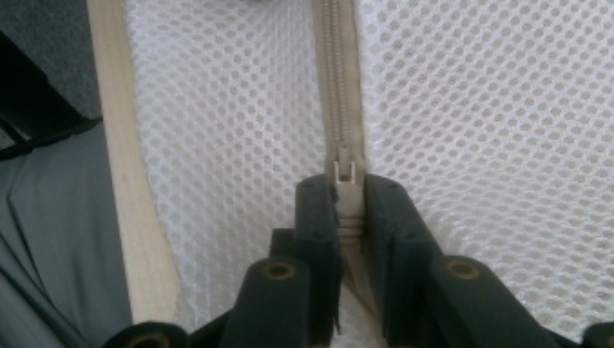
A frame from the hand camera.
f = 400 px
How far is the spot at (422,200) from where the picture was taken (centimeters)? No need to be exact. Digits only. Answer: 12
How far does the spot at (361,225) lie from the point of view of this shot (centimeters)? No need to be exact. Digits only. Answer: 10
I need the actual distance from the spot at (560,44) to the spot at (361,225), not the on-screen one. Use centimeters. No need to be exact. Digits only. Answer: 10
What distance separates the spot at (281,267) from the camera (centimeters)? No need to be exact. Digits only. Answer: 7
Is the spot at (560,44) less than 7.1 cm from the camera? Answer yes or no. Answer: No
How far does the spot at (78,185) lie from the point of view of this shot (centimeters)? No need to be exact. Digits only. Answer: 21
